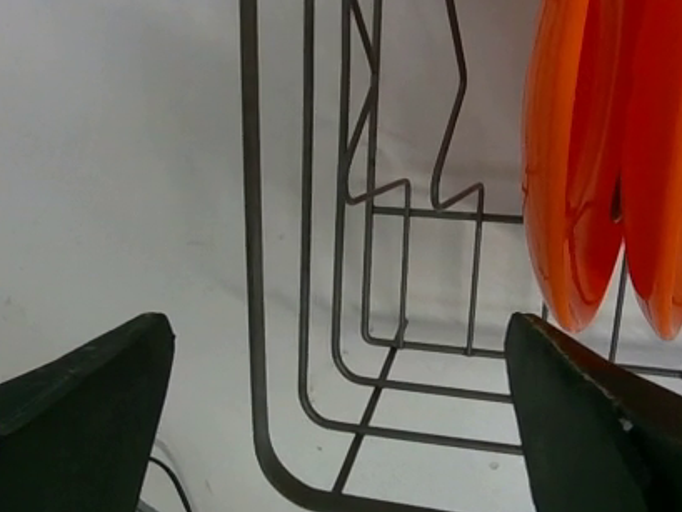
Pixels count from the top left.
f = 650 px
What's the camera's distance to the spot at (222, 237), in cm? Format: JSON
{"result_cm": 31.8}
Is the distance from the camera to the spot at (516, 69) greater than the distance to the spot at (65, 264)? Format: JSON
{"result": false}
please estimate depth for the spot at (179, 362)
I need it in cm. Format: JSON
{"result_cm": 34.3}
